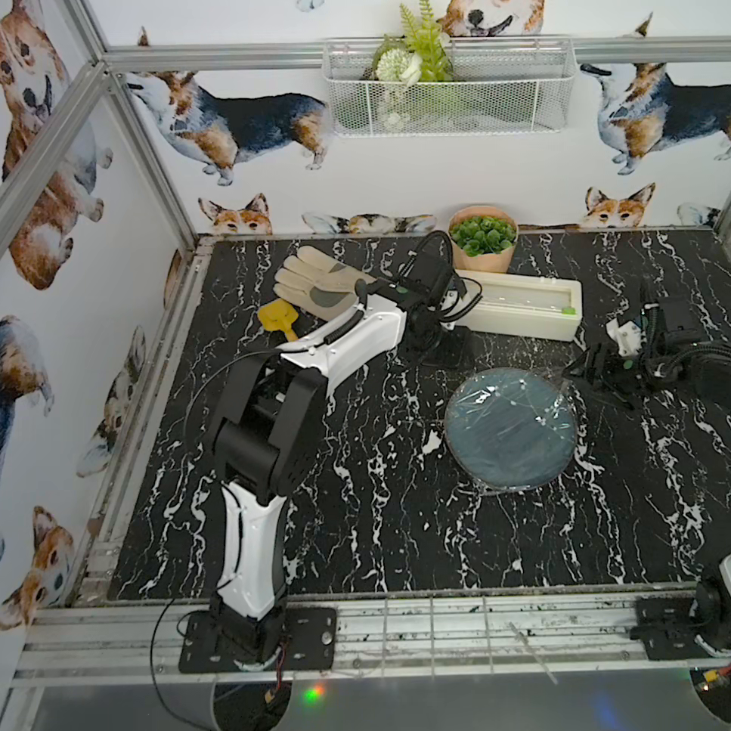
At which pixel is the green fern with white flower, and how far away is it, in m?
(417, 53), 0.834 m
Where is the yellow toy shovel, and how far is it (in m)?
(277, 315), 1.089 m
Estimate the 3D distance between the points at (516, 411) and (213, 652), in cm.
54.9
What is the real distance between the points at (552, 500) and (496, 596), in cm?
16.1
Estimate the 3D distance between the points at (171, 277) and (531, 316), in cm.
76.7
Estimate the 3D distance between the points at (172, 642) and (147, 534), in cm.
16.0
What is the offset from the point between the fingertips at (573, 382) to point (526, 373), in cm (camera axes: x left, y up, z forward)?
7.1, 0.9, 4.5
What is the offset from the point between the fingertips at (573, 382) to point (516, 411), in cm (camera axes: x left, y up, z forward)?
9.1, -5.2, 1.8
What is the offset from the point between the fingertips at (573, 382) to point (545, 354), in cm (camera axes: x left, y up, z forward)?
2.5, 3.4, 11.0
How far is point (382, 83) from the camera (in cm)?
86.2
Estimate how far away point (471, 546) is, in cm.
83.3
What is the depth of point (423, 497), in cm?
87.6
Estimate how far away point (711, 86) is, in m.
1.030
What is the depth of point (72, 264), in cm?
84.1
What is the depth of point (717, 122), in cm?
108.7
